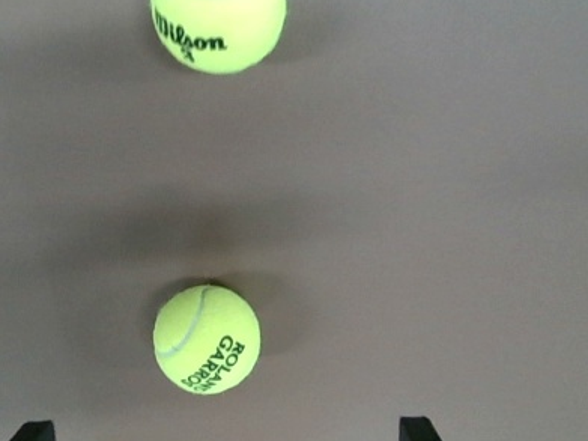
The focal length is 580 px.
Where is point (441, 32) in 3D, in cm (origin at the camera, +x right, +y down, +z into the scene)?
(8.3, -10.7, 33.3)

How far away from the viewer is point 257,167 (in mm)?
359

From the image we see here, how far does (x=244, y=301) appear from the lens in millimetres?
371

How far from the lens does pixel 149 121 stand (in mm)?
344

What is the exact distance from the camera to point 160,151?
1.154 ft

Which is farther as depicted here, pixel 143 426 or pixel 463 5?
pixel 143 426

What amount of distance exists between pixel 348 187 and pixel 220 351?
12.7cm

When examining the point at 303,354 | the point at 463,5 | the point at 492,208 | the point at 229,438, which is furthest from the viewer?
the point at 229,438

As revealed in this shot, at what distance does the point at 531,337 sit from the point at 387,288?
113mm

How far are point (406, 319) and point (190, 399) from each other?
0.549ft

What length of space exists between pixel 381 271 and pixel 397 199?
0.051m

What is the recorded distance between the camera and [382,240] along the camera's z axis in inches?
15.01

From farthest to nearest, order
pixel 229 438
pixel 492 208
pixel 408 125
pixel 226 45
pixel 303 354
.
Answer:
pixel 229 438 > pixel 303 354 > pixel 492 208 > pixel 408 125 > pixel 226 45

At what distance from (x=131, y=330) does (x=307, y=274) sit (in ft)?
0.422

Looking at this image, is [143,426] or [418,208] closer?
[418,208]

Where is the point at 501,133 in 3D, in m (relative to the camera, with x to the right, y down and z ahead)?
(0.125, -0.053, 0.357)

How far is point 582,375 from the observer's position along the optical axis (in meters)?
0.430

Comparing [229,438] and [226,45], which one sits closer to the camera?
[226,45]

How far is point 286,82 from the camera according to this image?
340 mm

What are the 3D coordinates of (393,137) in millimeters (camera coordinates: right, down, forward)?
(60, -50, 355)

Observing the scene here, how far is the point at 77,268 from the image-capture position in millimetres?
380

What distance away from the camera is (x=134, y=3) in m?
0.319

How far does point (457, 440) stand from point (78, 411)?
286 millimetres
